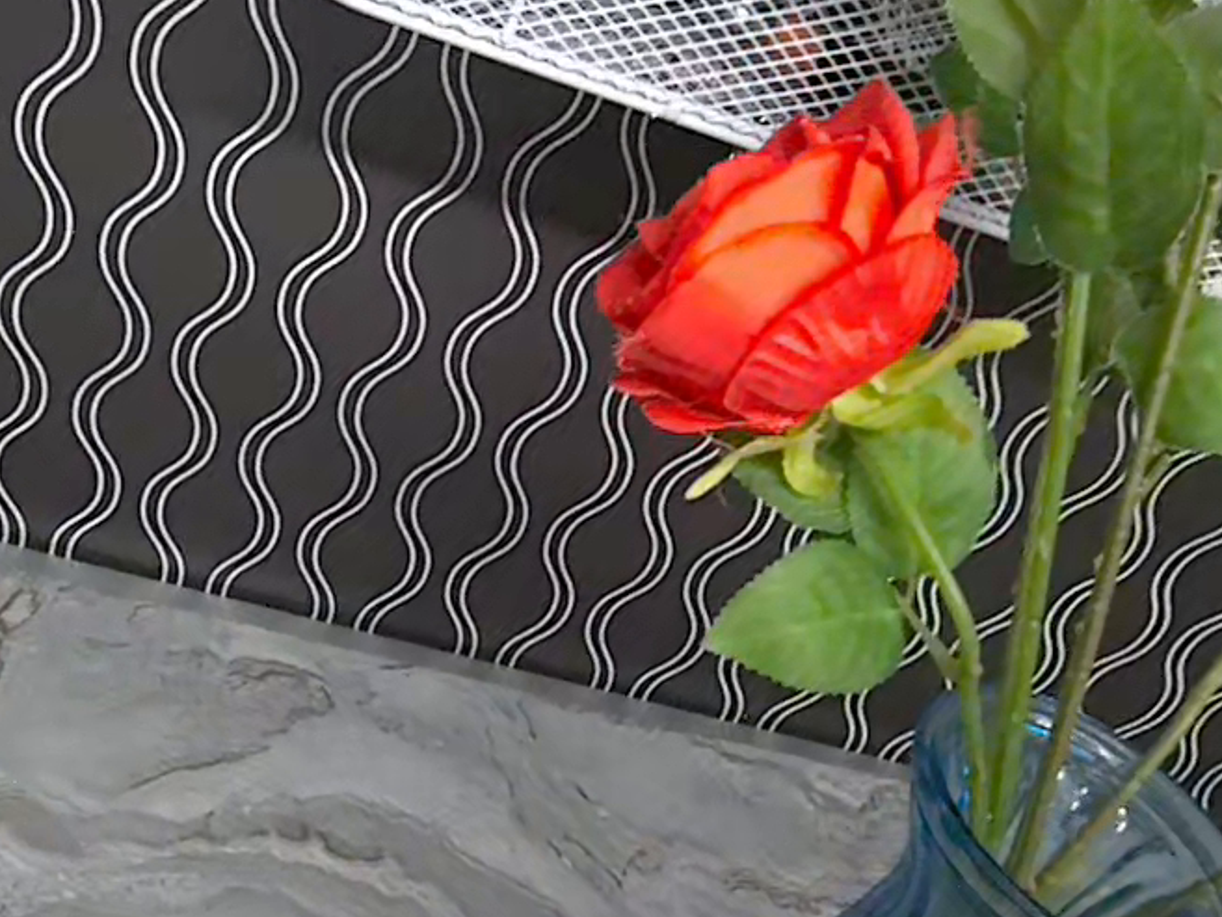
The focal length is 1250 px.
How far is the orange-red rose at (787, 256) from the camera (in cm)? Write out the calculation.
Physical size ~ 5.1 cm
Endpoints: (725, 164), (870, 378)
Size in the image = sqrt((870 - 725)**2 + (378 - 164)**2) = 258 px
Depth = focal length * physical size / size in the image = 1250 * 5.1 / 258 = 24.7 cm
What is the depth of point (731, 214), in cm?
24.7
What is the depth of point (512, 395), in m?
0.621
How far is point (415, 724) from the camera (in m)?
0.629
